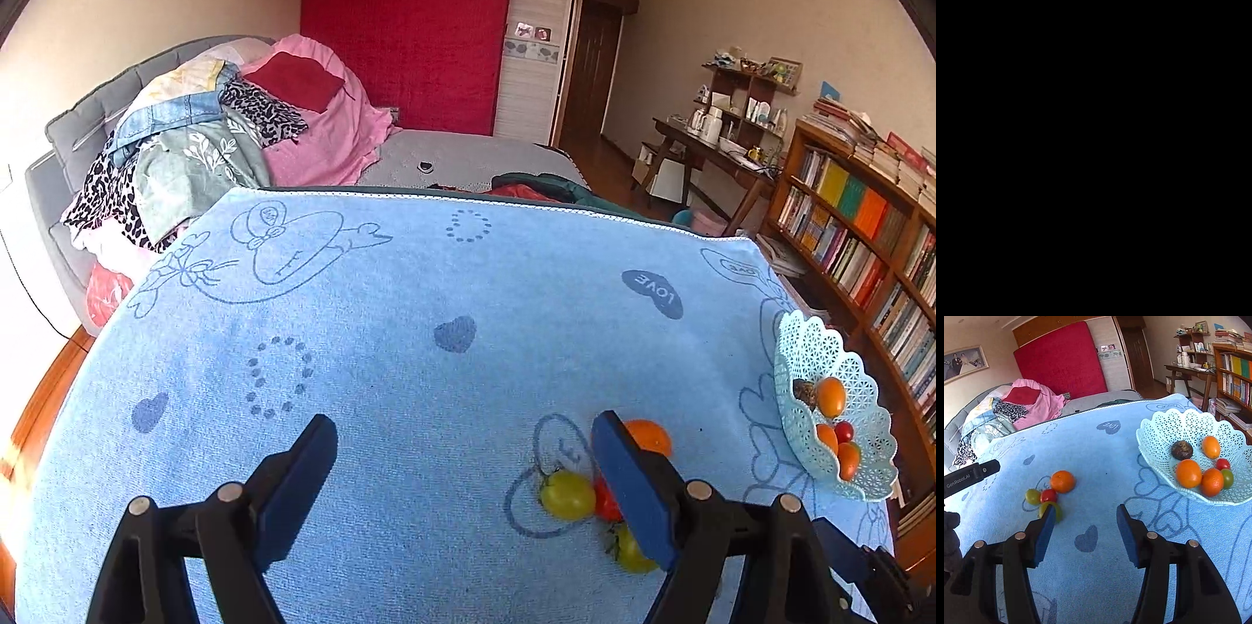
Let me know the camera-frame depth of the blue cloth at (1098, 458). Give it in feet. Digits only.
0.9
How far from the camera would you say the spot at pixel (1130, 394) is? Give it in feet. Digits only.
5.6
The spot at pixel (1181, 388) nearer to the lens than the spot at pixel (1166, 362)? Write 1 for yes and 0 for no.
1
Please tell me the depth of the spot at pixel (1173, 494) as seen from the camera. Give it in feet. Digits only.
0.6
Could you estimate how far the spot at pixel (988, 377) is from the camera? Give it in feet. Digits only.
5.2
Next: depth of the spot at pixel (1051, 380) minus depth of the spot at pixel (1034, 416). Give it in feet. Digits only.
4.3
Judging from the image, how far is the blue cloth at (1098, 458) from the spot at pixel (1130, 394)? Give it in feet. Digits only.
5.9
